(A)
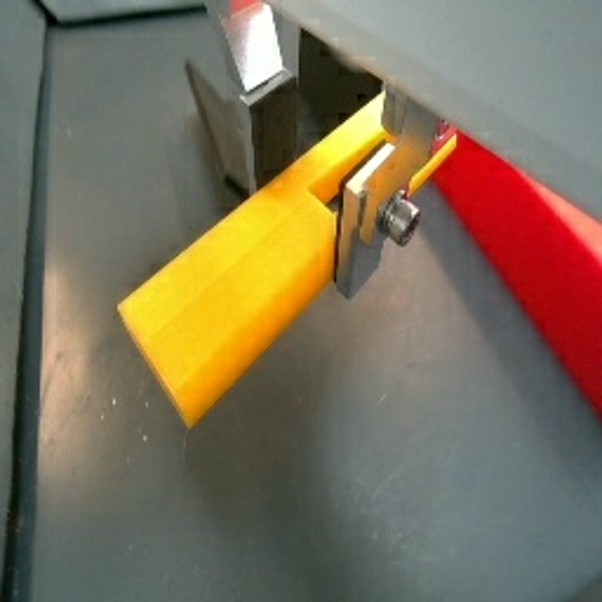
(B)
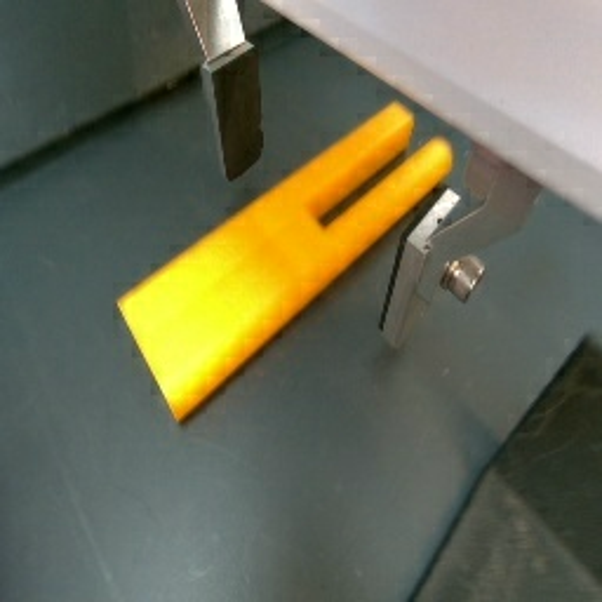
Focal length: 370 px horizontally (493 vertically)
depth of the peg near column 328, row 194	16.0 cm
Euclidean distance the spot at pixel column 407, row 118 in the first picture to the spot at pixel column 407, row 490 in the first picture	12.6 cm
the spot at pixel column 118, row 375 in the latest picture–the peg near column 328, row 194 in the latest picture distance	10.0 cm
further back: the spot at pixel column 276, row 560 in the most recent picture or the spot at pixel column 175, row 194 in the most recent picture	The spot at pixel column 175, row 194 in the most recent picture
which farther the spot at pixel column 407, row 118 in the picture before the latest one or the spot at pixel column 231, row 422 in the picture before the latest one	The spot at pixel column 231, row 422 in the picture before the latest one
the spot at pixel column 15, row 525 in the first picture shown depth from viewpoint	15.5 cm
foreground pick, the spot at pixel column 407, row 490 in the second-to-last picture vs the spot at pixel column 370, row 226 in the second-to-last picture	The spot at pixel column 370, row 226 in the second-to-last picture
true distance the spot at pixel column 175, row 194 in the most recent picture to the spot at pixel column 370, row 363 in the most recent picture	10.8 cm
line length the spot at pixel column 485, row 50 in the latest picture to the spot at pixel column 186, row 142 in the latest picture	16.1 cm
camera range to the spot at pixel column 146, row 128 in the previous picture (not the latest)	30.7 cm
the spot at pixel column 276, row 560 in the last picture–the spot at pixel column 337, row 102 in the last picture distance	17.9 cm
